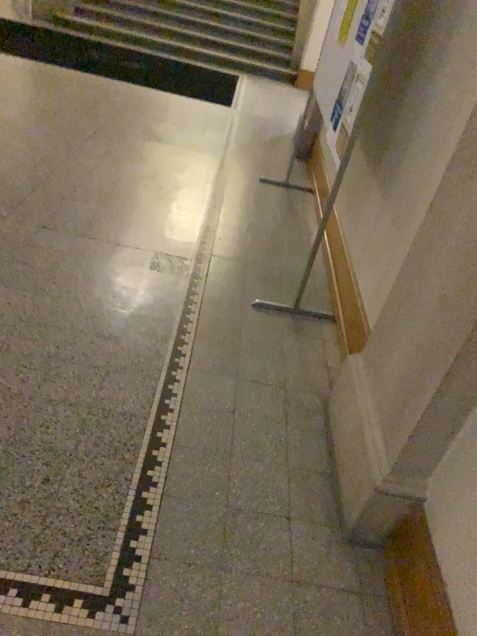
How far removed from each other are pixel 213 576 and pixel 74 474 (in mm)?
506

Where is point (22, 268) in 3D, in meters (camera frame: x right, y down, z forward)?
(-0.99, -0.20, 2.41)

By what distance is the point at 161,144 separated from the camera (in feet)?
13.9

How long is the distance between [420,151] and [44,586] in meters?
1.95

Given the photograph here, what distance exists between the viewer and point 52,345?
79.8 inches

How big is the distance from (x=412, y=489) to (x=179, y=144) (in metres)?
3.57

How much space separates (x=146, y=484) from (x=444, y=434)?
872mm

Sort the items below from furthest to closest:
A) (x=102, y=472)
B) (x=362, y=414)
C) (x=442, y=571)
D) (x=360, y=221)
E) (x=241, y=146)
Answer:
(x=241, y=146) → (x=360, y=221) → (x=362, y=414) → (x=102, y=472) → (x=442, y=571)

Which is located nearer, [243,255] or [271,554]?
[271,554]

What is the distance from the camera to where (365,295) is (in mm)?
2441

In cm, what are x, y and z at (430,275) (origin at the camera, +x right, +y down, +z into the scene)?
(54, -10, 149)

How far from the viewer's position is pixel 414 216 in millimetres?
1968

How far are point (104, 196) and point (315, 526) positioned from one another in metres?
2.36

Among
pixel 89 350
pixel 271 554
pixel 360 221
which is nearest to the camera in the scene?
pixel 271 554

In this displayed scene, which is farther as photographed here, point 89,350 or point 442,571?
point 89,350

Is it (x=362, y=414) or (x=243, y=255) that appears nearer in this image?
(x=362, y=414)

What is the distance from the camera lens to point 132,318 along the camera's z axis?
2270 millimetres

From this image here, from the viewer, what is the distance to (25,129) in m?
3.87

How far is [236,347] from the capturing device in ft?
7.41

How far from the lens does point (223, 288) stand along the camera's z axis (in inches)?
104

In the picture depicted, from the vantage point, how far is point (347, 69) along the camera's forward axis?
2768 mm

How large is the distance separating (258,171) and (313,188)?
1.67 feet

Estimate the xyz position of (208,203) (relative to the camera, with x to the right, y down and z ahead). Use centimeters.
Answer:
(-19, -71, 348)
